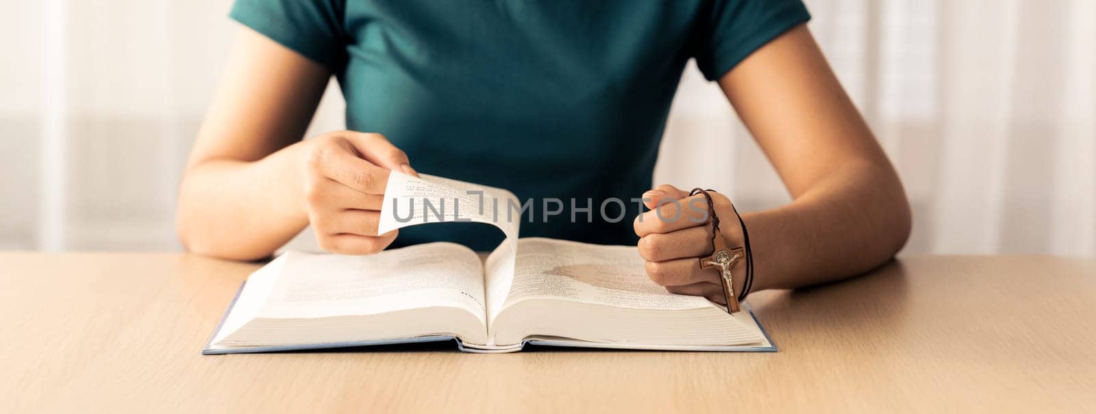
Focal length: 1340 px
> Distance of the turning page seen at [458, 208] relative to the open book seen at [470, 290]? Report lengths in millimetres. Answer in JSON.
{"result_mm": 68}
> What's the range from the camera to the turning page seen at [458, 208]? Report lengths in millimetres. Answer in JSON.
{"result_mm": 940}
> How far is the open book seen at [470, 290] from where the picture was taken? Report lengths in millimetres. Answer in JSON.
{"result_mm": 971}
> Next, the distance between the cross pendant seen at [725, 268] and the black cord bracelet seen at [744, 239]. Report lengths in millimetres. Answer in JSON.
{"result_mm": 45}
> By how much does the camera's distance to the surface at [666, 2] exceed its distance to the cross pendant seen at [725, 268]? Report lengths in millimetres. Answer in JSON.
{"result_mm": 331}
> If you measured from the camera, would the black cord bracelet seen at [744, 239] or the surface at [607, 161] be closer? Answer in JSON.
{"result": "black cord bracelet seen at [744, 239]"}
